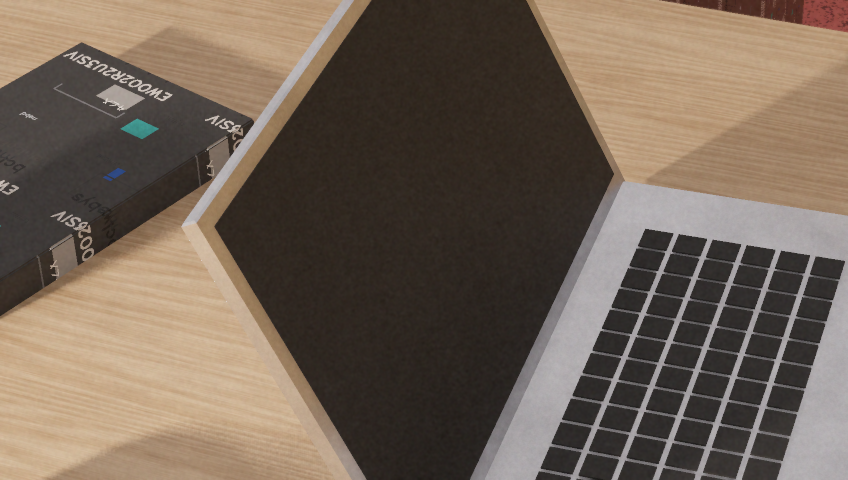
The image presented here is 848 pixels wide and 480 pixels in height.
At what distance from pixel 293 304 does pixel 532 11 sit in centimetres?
32.0

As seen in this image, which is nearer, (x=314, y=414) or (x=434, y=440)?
(x=314, y=414)

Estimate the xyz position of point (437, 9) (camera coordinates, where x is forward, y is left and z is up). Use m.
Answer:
(1.157, -0.007, 0.117)

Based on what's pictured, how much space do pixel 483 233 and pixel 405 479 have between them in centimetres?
16.2

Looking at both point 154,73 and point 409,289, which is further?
point 154,73

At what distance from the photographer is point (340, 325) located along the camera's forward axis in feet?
3.348

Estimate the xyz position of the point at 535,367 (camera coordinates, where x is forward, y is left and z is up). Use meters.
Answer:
(1.166, -0.057, -0.065)

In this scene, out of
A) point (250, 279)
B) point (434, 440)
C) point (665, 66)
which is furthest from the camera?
point (665, 66)

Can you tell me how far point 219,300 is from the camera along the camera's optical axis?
4.081 ft

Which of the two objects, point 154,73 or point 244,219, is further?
point 154,73

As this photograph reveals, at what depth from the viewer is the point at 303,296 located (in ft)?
3.282

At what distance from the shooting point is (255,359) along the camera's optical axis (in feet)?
3.940

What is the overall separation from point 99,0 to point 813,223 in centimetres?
52.5

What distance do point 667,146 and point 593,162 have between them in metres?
0.093

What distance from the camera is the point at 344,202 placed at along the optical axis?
1.045 metres

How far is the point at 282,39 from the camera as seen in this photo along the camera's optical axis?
1.467 m

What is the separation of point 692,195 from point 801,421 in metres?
0.201

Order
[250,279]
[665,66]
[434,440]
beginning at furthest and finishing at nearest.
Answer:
[665,66], [434,440], [250,279]

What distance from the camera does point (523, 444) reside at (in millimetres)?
1119

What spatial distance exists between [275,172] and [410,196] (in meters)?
0.111

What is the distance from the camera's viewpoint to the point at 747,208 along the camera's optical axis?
1274 millimetres

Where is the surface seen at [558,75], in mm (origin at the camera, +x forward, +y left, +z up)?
(1258, -74, 91)

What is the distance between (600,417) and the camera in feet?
3.719
